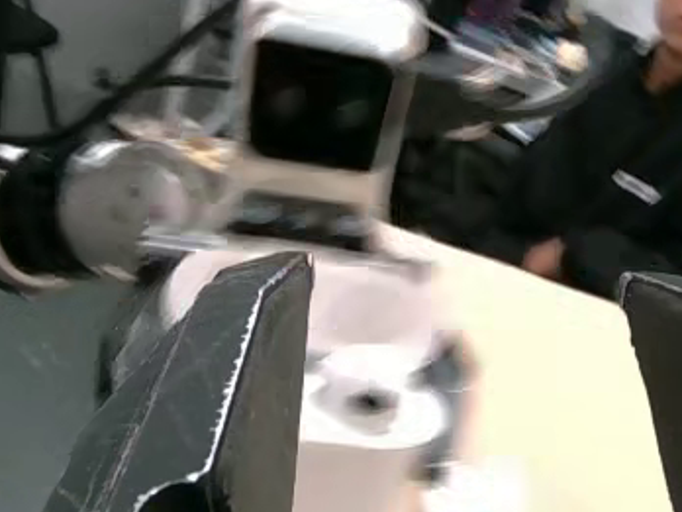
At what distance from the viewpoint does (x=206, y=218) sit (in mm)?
305

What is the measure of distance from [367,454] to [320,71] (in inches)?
4.13

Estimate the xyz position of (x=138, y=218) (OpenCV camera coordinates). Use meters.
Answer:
(-0.080, -0.015, 0.316)

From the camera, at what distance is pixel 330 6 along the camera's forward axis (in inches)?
7.88

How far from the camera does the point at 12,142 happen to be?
36.0cm

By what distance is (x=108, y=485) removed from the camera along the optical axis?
6.4 cm

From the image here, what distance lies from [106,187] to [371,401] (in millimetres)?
210

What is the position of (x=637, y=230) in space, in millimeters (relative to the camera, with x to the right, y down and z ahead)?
(429, -37, 1076)

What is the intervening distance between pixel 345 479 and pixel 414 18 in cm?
12.5

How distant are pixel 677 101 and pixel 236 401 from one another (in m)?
1.171

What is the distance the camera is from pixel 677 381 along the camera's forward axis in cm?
8.5

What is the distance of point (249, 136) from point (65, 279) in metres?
0.192

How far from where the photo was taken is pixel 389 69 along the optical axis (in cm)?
20.1

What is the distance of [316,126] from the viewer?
0.687 feet

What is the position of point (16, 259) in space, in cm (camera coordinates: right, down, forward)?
(-14.3, 0.1, 35.7)

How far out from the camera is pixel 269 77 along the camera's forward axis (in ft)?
0.665

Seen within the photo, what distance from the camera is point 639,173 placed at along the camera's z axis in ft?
3.597
